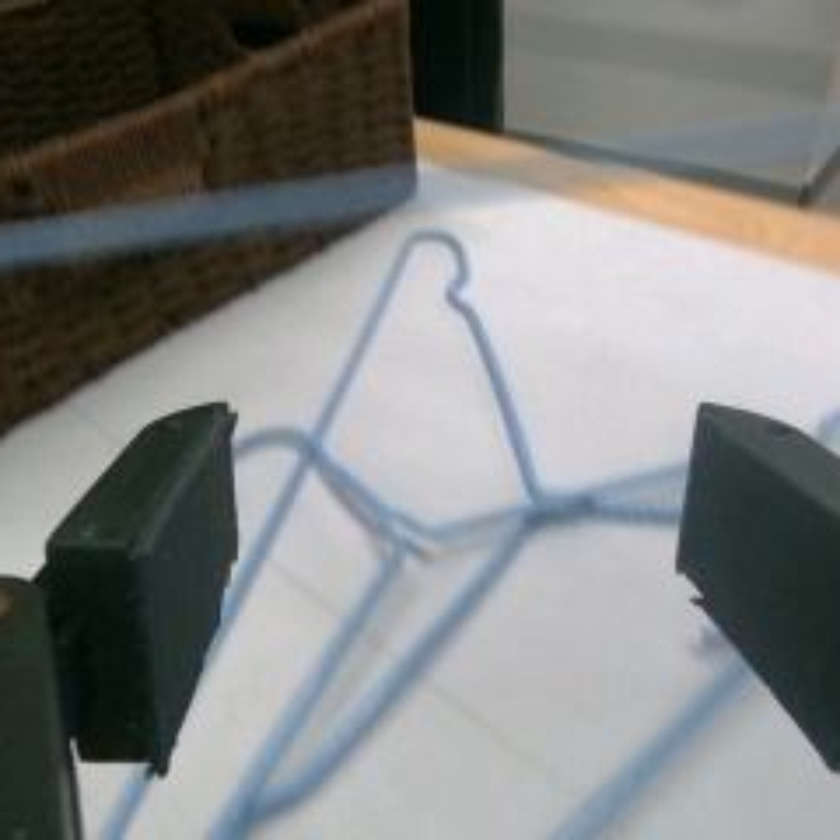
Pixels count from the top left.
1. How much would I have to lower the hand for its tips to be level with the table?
approx. 0.141 m
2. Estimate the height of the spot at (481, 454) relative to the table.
approx. 0.000 m
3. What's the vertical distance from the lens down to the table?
approx. 0.221 m
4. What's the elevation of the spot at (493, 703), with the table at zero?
approx. 0.000 m
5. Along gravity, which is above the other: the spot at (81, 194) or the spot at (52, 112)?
the spot at (81, 194)
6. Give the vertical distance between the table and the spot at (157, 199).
approx. 0.072 m
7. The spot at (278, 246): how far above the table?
approx. 0.017 m
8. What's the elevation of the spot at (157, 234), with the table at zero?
approx. 0.055 m
